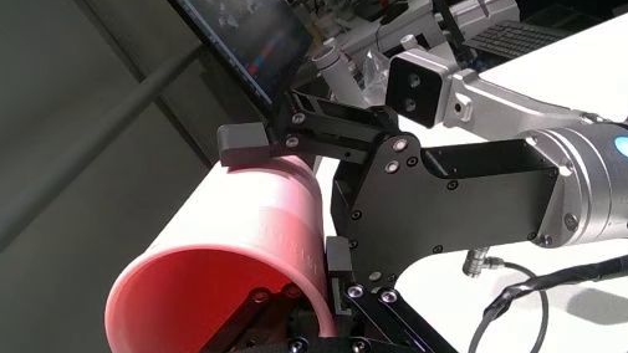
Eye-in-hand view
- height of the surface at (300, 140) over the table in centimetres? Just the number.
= 26
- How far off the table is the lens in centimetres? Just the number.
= 32
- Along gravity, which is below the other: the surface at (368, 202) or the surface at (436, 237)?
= surface at (436, 237)
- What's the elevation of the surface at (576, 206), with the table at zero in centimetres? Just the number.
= 17
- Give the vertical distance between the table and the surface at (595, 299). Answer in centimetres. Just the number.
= 0
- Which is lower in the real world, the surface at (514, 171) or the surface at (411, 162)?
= surface at (514, 171)
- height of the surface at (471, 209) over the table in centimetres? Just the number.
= 19
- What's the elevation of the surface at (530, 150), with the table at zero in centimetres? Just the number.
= 18
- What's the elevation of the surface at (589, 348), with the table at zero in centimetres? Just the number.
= 0
